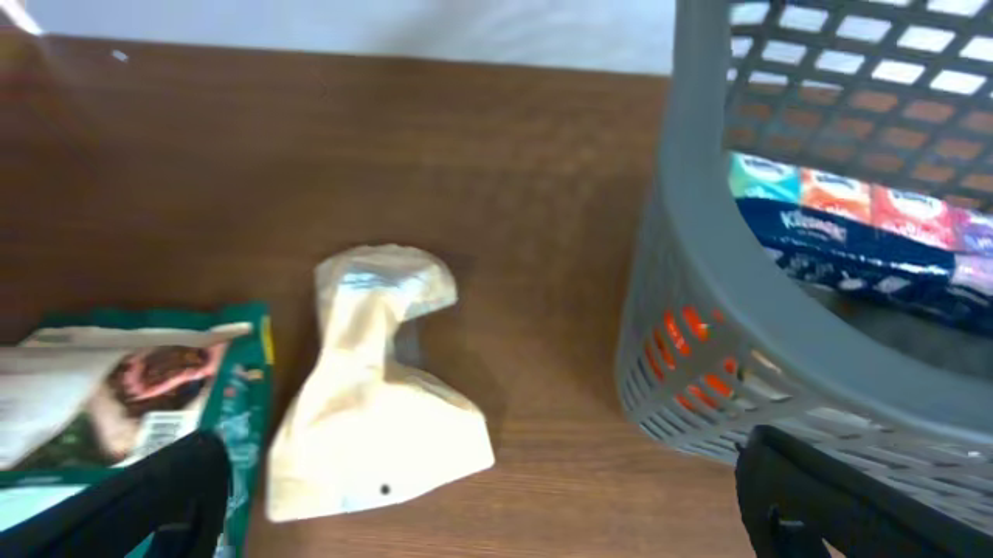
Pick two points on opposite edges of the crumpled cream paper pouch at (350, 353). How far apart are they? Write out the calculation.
Real span ~ 20.1 cm
Edges: (329, 258), (385, 506)
Apparent span = sqrt((385 - 329)**2 + (506 - 258)**2) = 254 px
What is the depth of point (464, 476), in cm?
36.0
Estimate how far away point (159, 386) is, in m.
0.316
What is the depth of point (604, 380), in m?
0.396
